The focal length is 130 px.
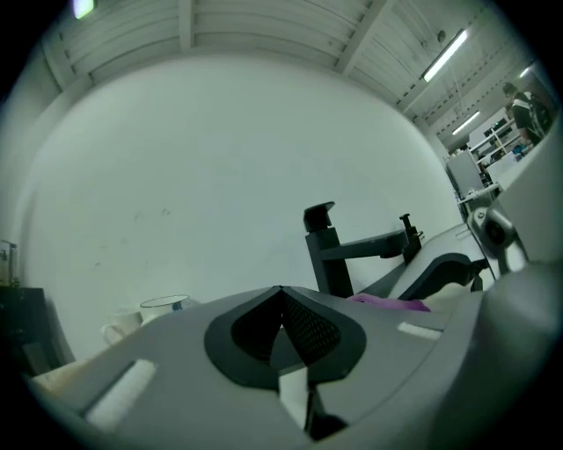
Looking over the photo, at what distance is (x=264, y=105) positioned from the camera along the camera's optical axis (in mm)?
359

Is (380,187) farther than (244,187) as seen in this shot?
Yes

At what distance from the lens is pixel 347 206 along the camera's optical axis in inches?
12.52

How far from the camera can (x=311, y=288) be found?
0.237m

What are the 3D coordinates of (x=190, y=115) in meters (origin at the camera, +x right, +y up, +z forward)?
(-0.274, 0.324, 0.284)

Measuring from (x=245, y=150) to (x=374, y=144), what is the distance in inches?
21.34

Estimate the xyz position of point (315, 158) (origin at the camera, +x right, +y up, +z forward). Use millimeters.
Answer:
(91, 177, 335)

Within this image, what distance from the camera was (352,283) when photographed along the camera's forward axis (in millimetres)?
263

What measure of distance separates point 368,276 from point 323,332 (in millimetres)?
302

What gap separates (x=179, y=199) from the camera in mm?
221

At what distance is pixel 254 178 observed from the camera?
0.896 ft

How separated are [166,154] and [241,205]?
237 mm

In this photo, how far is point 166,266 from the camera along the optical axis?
0.183 meters

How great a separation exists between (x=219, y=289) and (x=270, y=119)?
1.510 feet

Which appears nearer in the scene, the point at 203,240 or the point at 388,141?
the point at 203,240

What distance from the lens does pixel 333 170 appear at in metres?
0.341

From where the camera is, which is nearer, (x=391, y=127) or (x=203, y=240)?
(x=203, y=240)

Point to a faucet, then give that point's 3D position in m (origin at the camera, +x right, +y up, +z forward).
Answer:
(339, 255), at (0.071, -0.040, 0.154)
